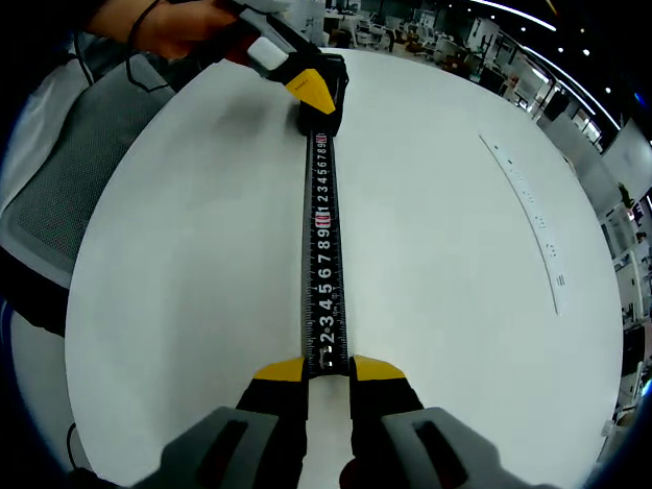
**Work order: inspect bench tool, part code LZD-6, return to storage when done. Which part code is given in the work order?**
LZD-6

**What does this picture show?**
A gripper with yellow-tipped fingers holds the end of a black measuring tape stretched out over a white table, with a second yellow-tipped device at the far end and an office in the background.

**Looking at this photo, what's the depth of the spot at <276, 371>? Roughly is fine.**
85 mm or so.

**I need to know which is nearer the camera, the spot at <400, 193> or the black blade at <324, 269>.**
It's the black blade at <324, 269>.

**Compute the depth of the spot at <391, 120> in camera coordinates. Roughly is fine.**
It's 253 mm away.

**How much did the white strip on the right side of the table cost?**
The photo can't tell me its price.

